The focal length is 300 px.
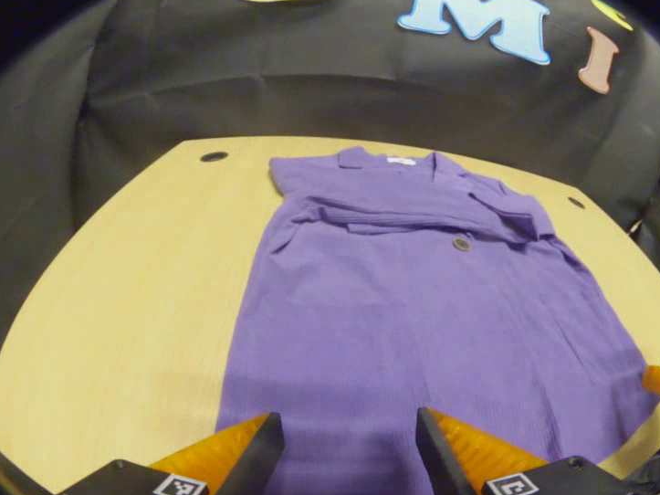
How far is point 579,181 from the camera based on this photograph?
639 millimetres

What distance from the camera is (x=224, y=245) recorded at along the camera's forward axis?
1.053 ft

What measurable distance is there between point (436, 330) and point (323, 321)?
0.329 feet

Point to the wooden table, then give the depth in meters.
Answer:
(130, 296), 0.249 meters

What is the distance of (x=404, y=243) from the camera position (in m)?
0.330

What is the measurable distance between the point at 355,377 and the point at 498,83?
760 mm

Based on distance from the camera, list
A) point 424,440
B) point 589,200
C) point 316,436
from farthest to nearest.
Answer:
point 589,200 → point 316,436 → point 424,440

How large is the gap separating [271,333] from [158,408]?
0.119m

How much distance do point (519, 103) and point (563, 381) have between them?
71.4 cm

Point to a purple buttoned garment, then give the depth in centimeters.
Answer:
(423,314), 24.8 centimeters

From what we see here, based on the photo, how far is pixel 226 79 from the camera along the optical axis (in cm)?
58.3

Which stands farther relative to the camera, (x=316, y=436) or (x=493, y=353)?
(x=493, y=353)

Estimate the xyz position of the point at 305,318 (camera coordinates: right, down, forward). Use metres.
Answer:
(-0.022, 0.068, 0.242)

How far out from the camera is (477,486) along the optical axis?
0.056 meters

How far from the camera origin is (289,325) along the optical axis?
234 mm

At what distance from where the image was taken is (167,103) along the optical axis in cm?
62.1

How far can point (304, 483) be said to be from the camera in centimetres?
12.4

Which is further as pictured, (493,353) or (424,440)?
(493,353)

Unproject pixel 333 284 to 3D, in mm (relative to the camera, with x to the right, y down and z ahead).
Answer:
(3, 40, 275)
